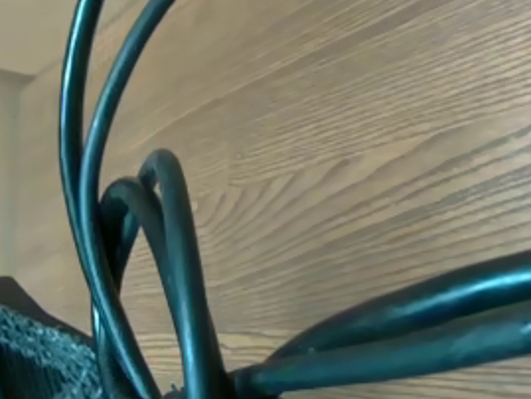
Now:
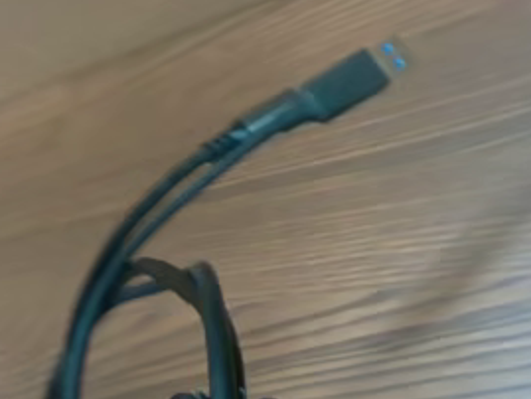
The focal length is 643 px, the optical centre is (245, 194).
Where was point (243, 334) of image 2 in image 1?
[442, 166]
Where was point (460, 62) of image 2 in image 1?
out of view
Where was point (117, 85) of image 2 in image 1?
out of view
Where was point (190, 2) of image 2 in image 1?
out of view
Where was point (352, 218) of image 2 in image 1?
out of view
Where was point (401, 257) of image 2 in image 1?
out of view
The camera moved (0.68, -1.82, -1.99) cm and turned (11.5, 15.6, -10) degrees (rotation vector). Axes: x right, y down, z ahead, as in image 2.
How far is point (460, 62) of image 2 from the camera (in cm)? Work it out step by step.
In image 1: out of view, so can't triangulate
Estimated depth ≈ 41.8 cm
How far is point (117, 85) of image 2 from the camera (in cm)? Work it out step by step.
In image 1: out of view, so can't triangulate
Estimated depth ≈ 60.8 cm
